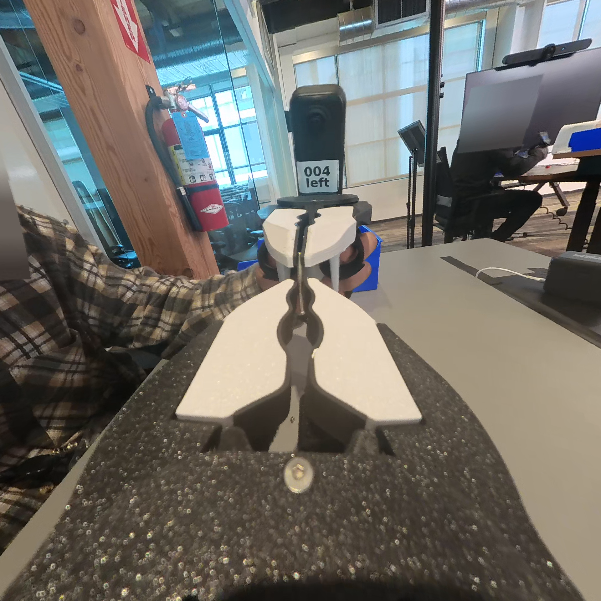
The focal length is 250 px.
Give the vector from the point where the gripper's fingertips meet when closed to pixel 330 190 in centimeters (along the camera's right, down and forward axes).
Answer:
(2.9, -9.7, 10.2)

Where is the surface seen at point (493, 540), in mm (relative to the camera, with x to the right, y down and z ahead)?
(32, 40, 42)

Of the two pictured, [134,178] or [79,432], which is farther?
[134,178]

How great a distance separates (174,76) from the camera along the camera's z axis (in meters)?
3.541

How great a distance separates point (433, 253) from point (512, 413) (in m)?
0.518

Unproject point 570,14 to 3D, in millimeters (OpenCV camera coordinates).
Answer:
(3952, -4195, 3695)

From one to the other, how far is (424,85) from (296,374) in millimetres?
5633

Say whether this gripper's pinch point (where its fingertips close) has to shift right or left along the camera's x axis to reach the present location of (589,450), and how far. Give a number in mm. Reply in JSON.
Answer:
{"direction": "right", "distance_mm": 225}

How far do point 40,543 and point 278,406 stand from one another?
0.289 meters

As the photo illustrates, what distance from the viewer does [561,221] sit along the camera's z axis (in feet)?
10.319

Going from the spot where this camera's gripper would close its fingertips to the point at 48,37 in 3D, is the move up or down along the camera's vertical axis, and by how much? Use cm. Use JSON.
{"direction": "up", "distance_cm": 58.8}

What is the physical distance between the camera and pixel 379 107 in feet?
14.055

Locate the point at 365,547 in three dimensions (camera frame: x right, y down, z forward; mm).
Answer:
(10, 40, 41)

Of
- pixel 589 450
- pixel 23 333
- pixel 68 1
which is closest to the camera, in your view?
pixel 589 450

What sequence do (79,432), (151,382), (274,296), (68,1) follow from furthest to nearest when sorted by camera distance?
(68,1), (79,432), (274,296), (151,382)

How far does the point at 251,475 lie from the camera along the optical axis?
0.049 meters

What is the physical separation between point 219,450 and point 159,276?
1.385 ft

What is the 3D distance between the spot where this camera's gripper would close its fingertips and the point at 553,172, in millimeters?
2483

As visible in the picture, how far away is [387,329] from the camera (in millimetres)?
93

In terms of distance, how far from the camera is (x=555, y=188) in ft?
11.420

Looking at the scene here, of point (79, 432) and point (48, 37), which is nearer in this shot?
point (79, 432)

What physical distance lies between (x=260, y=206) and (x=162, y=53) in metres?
2.209

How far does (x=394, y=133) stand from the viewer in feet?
14.556

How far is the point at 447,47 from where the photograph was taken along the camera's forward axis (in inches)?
154.49

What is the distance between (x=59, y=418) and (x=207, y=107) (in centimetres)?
514.8

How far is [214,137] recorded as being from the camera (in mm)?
4239

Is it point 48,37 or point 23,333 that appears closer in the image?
point 23,333
